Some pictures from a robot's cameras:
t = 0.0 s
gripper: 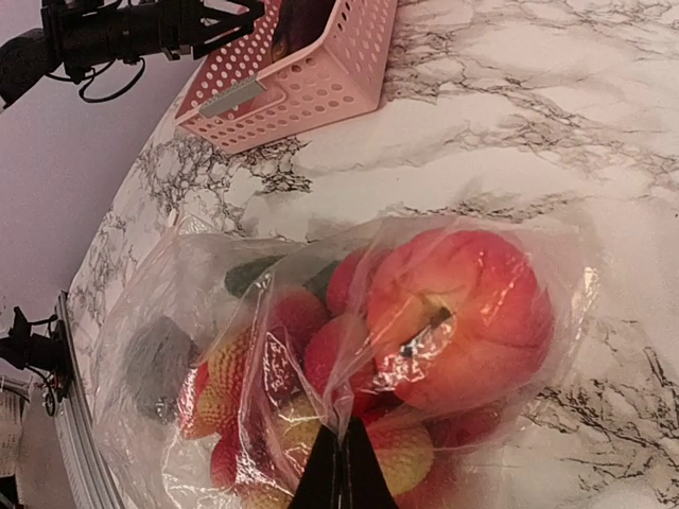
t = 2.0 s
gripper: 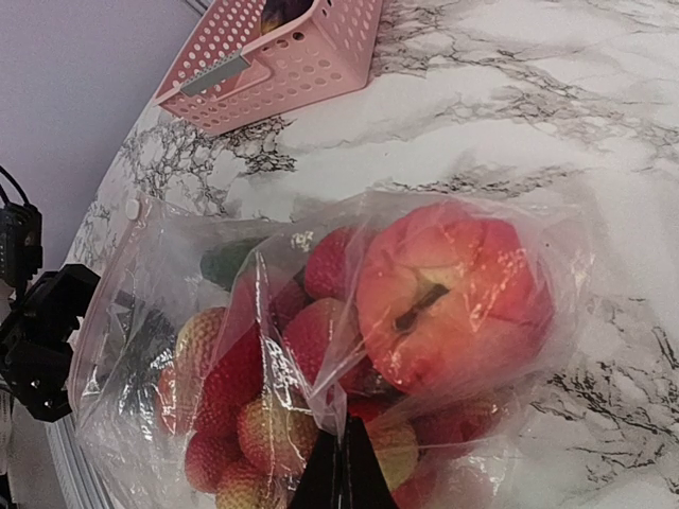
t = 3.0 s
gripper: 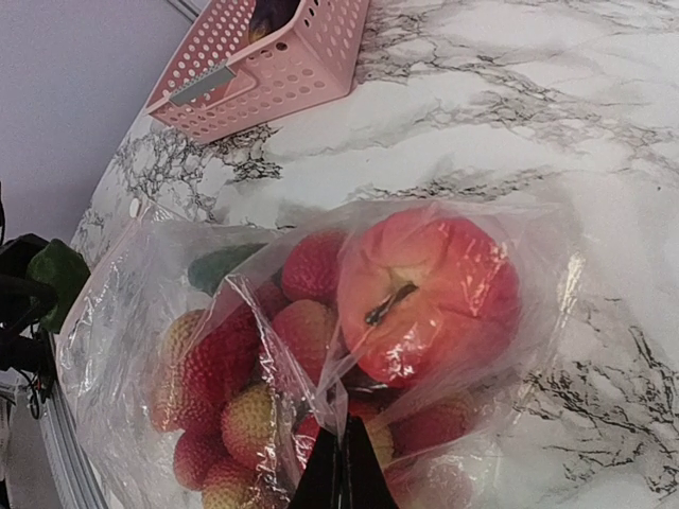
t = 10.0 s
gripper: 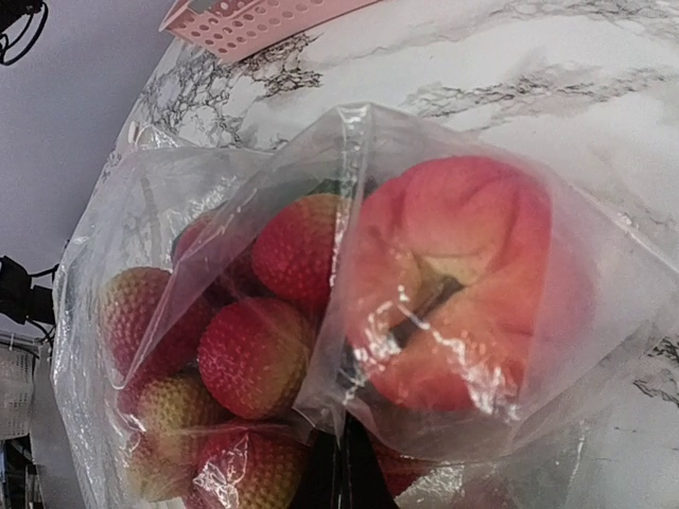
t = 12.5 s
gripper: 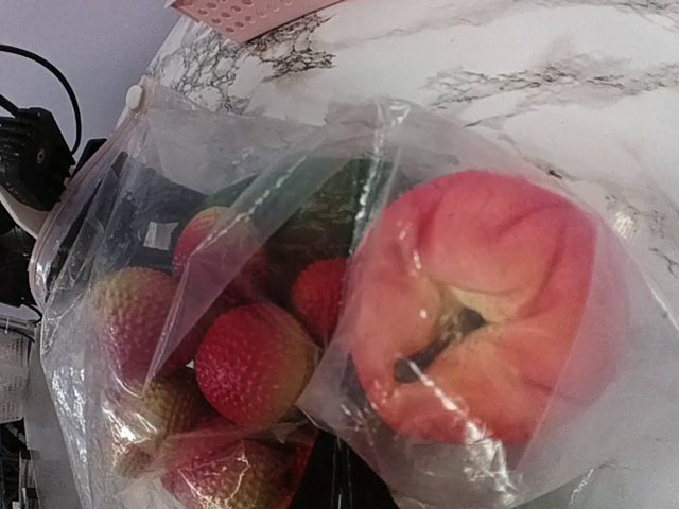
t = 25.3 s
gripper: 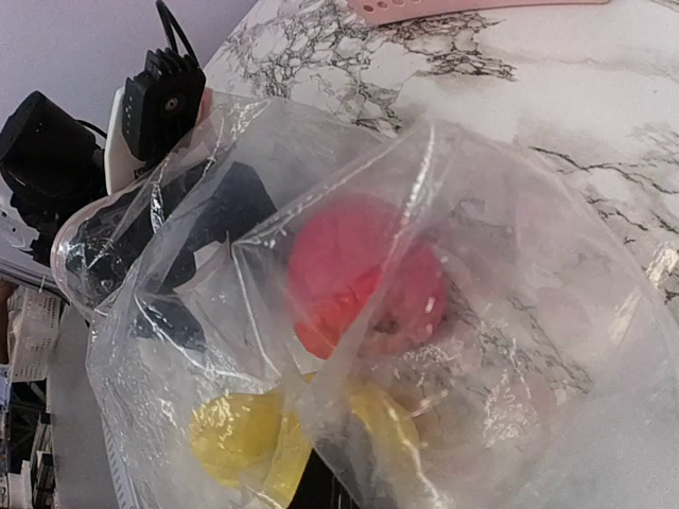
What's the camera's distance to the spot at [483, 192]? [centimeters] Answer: 15.7
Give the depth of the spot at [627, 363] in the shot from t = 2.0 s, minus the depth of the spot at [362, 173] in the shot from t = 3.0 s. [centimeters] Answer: -12.3
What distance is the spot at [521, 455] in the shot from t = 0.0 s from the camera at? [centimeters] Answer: 13.6
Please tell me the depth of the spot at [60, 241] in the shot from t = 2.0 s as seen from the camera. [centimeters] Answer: 65.1
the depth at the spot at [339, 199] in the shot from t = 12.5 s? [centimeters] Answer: 14.1
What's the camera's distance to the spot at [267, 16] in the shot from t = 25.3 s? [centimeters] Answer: 45.9
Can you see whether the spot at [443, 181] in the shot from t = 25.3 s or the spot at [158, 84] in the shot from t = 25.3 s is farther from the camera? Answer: spot at [443, 181] in the shot from t = 25.3 s
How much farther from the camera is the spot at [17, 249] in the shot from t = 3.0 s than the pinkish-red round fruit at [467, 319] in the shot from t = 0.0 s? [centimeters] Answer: 14.2
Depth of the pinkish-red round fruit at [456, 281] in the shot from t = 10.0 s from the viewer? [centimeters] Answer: 7.8
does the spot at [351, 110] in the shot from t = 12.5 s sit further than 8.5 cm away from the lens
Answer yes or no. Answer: Yes.
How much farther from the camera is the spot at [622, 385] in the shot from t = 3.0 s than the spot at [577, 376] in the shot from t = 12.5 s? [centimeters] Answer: 3.1
